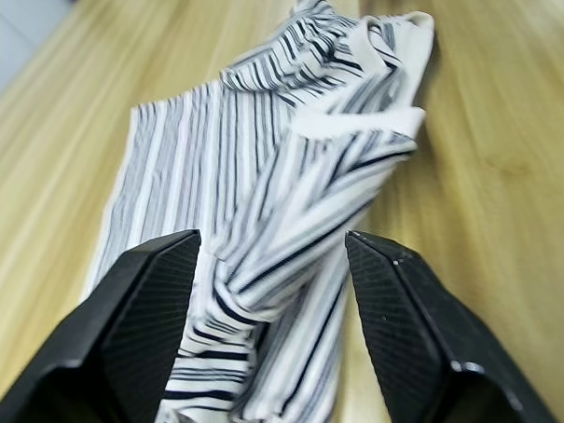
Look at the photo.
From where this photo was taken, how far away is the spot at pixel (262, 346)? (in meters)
0.146
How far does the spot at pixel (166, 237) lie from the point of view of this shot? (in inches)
3.5
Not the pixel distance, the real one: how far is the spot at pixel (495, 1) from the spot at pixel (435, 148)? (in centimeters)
15.3
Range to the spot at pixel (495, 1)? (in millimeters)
226
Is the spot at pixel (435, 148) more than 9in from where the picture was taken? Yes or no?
No.
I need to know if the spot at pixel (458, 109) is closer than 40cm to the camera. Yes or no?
Yes.
